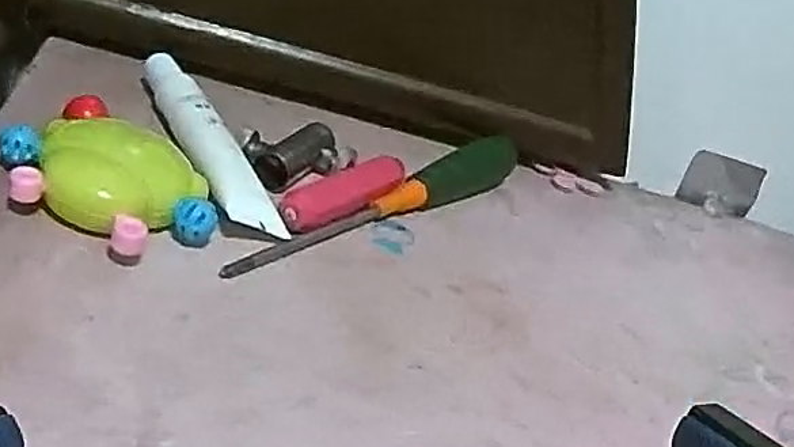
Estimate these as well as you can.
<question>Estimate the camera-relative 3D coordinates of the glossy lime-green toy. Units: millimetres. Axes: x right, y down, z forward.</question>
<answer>(-93, 2, 379)</answer>
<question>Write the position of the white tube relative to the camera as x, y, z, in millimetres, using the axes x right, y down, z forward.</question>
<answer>(-72, -22, 448)</answer>
